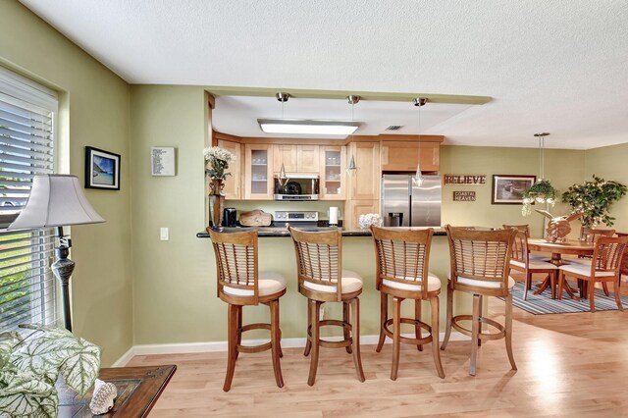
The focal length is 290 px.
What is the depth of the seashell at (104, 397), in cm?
95.7
